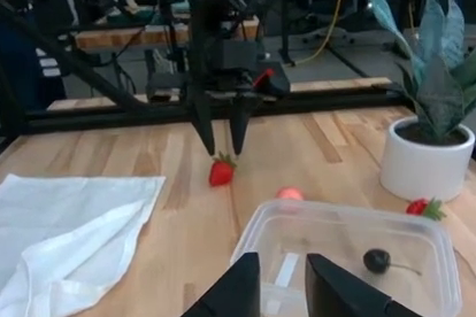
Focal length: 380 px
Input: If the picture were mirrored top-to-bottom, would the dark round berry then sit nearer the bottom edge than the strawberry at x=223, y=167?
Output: No
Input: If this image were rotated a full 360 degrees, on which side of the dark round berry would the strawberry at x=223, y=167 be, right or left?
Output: Left
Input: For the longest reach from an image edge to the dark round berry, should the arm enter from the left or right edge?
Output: Left
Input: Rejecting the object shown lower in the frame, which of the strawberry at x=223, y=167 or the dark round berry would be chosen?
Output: The strawberry
